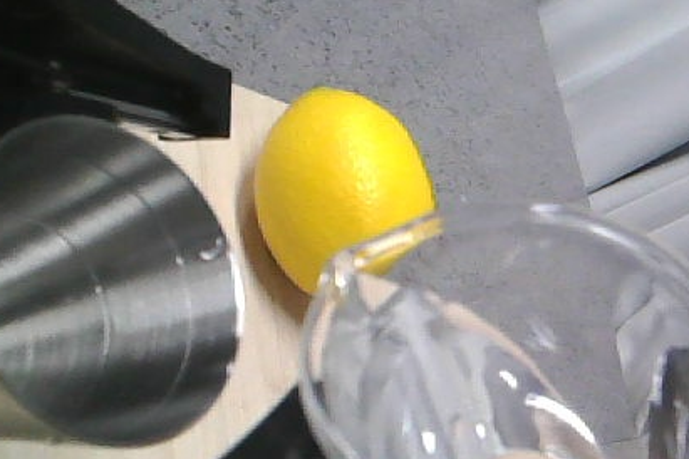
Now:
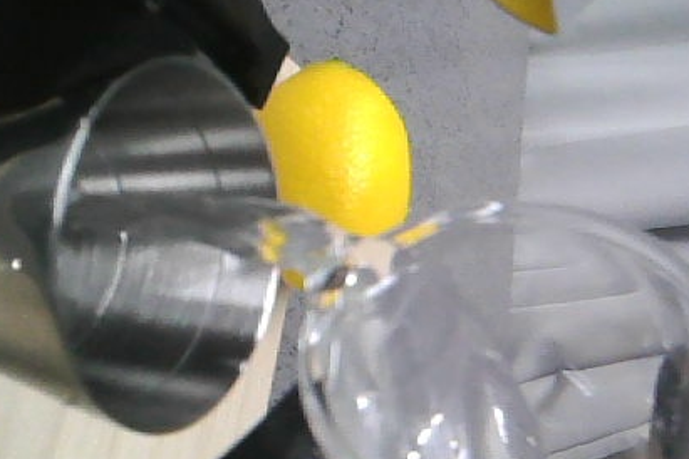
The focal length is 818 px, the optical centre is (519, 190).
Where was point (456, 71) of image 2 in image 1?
[465, 50]
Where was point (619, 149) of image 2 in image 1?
[655, 64]
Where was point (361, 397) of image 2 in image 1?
moved
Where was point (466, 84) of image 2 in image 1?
[480, 59]
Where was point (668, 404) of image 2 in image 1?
on the gripper
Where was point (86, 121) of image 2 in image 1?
moved
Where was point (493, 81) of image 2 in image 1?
[507, 45]
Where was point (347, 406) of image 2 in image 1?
moved
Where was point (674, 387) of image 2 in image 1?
on the gripper
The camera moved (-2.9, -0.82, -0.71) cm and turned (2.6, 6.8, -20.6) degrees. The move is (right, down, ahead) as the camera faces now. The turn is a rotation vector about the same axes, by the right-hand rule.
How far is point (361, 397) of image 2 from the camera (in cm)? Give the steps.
Same point in image 1: it moved, so can't triangulate
Depth: about 10.2 cm
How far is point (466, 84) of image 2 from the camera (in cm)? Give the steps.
Same point in image 1: (480, 59)
Lens distortion: small
Without the rotation = (480, 59) rotated by (-2.6, -6.8, 20.6) degrees = (427, 72)
Disparity in x = 427 - 466 = -39 px
Pixels from centre = 427 - 519 = -92 px
Depth = (focal length * move right - pixels from centre * move ahead) / disparity = (818 * (-2.9) - (-92) * (-0.71)) / (-39) = (-2372.2 - 65.32) / (-39) = -2437.52 / (-39) = 62.5 cm
